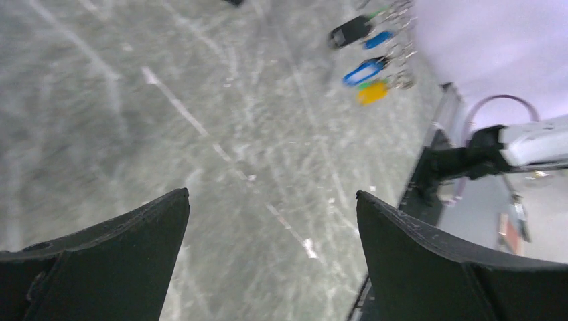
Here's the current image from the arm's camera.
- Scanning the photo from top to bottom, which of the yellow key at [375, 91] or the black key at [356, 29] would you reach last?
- The yellow key
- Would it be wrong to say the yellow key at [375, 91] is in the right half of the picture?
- No
